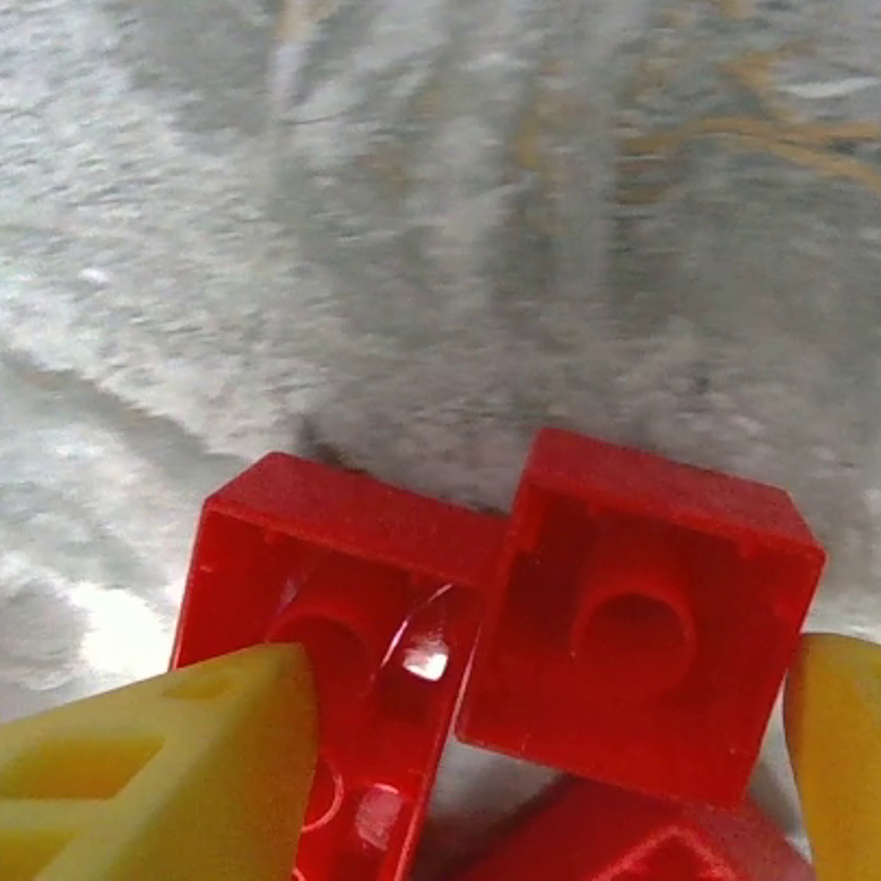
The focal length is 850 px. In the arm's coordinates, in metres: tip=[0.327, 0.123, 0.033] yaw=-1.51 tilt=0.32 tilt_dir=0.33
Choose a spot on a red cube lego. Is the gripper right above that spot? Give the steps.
Red cube lego: pixel (588, 832)
Going straight down, the gripper lands at: (554, 681)
Error right in the image ≈ 0.003 m
Error up in the image ≈ -0.029 m
Image right, in the arm's axes = (cos(yaw), sin(yaw)) = (cos(-1.51), sin(-1.51)) = (0.061, -0.998)
Image up, in the arm's axes = (-sin(yaw), cos(yaw)) = (0.998, 0.061)
Move = error right · image right + error up · image up = 0.003 · (0.061, -0.998) + (-0.029) · (0.998, 0.061) = (-0.029, -0.005) m
New position = tip + move = (0.327, 0.123) + (-0.029, -0.005) = (0.298, 0.118) m
Length of the move = √((-0.029)² + (-0.005)²) = 0.029 m
Lined up (within 0.02 m)? 0.029 ≥ 0.02, so no
